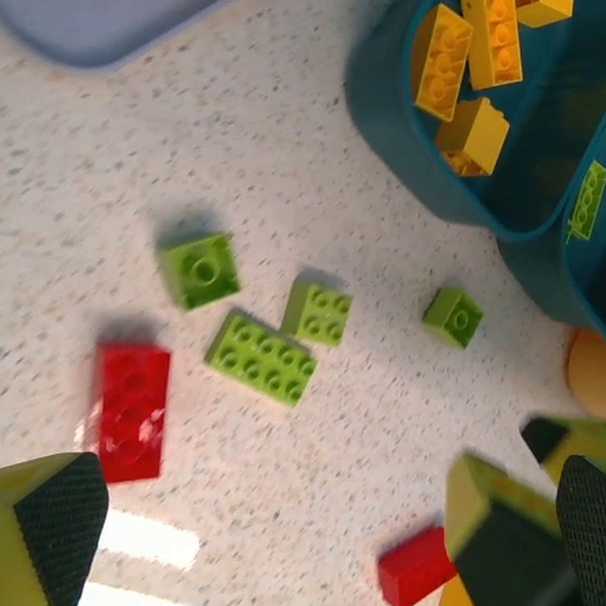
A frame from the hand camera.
**Question:** how wide the square green brick at x=198, y=268 is?
**Answer:** 3.5 centimeters

**Question:** Distance of the square green brick at x=198, y=268 from the lens?
**Answer:** 26.2 centimeters

**Question:** Estimate depth: the yellow brick at x=440, y=49.
**Answer:** 32.7 centimeters

